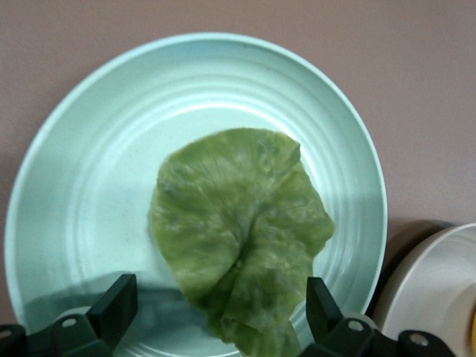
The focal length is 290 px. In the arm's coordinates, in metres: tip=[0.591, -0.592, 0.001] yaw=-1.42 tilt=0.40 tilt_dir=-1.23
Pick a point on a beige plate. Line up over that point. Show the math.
Beige plate: at (439, 297)
Going straight down, the gripper lands at: (222, 290)
Error right in the picture ~ 0.187 m
Error up in the picture ~ -0.039 m
Picture right, in the arm's axes = (cos(yaw), sin(yaw)) = (cos(-1.42), sin(-1.42)) = (0.150, -0.989)
Picture up, in the arm's axes = (-sin(yaw), cos(yaw)) = (0.989, 0.150)
Move = error right * picture right + error up * picture up = 0.187 * (0.150, -0.989) + (-0.039) * (0.989, 0.150) = (-0.011, -0.191) m
Target = tip + move = (0.591, -0.592) + (-0.011, -0.191) = (0.580, -0.783) m
Distance to move = sqrt((-0.011)**2 + (-0.191)**2) = 0.191 m
Lined up before the move (within 0.02 m)? 0.191 >= 0.02, so no
